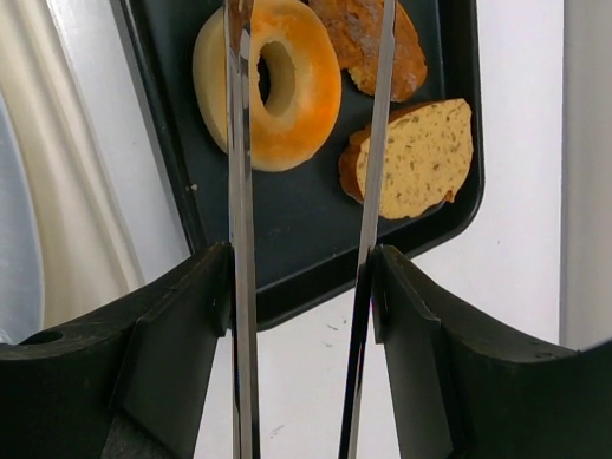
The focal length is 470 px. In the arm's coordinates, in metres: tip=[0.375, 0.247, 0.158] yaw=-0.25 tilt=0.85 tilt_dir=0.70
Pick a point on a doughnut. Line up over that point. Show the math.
Doughnut: pixel (291, 124)
Going straight down, the gripper lands at: (184, 189)
Offset right in the image ≈ 0.055 m
Offset up in the image ≈ 0.034 m
Image right, in the arm's axes = (cos(yaw), sin(yaw)) = (cos(-0.25), sin(-0.25)) = (0.969, -0.247)
Image up, in the arm's axes = (-sin(yaw), cos(yaw)) = (0.247, 0.969)
Move = offset right × image right + offset up × image up = 0.055 × (0.969, -0.247) + 0.034 × (0.247, 0.969) = (0.062, 0.019) m
New position = tip + move = (0.375, 0.247) + (0.062, 0.019) = (0.437, 0.266) m
Length of the move = √(0.062² + 0.019²) = 0.065 m
Lined up before moving (within 0.02 m)? 0.065 ≥ 0.02, so no
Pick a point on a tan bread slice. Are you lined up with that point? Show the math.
Tan bread slice: pixel (430, 145)
Going straight down, the gripper lands at: (184, 189)
Offset right in the image ≈ 0.177 m
Offset up in the image ≈ 0.014 m
Image right, in the arm's axes = (cos(yaw), sin(yaw)) = (cos(-0.25), sin(-0.25)) = (0.969, -0.247)
Image up, in the arm's axes = (-sin(yaw), cos(yaw)) = (0.247, 0.969)
Move = offset right × image right + offset up × image up = 0.177 × (0.969, -0.247) + 0.014 × (0.247, 0.969) = (0.175, -0.030) m
New position = tip + move = (0.375, 0.247) + (0.175, -0.030) = (0.550, 0.217) m
Length of the move = √(0.175² + (-0.030)²) = 0.178 m
Lined up (within 0.02 m)? 0.178 ≥ 0.02, so no
